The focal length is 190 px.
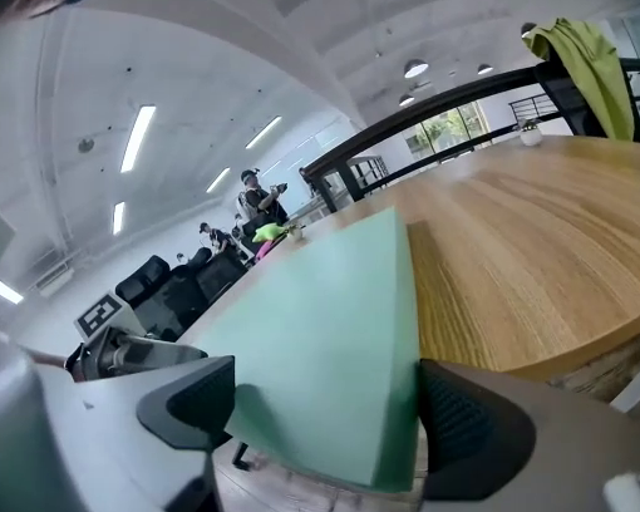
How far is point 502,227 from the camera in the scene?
0.153 meters

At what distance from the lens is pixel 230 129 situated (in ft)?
12.679

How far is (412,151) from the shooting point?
573.2 centimetres

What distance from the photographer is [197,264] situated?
1.245m

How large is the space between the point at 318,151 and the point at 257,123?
5.612ft

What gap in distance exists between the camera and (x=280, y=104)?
3961 millimetres

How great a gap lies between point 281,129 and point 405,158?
4206 millimetres

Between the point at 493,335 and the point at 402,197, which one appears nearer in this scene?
the point at 493,335

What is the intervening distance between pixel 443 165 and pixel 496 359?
73.0 cm

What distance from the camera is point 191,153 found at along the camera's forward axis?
3657 mm

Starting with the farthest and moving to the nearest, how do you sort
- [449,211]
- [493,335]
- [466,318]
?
[449,211] → [466,318] → [493,335]

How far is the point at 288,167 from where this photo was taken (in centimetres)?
513.5

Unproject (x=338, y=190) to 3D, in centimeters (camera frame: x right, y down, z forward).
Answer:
(20.1, -74.8, 209.0)

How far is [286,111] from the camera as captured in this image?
415.2cm

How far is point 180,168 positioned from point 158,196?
916 mm

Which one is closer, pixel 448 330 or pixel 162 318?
pixel 448 330

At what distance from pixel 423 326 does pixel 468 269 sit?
0.072 m

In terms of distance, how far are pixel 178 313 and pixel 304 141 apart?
16.716 feet

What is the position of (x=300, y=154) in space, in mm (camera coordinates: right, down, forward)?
(-545, -2769, 4896)

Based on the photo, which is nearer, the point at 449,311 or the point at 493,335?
the point at 493,335

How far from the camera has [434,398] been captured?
5.4cm

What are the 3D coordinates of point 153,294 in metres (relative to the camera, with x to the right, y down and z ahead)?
(-0.936, 0.200, 0.864)

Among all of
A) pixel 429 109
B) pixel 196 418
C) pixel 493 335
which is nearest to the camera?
pixel 196 418
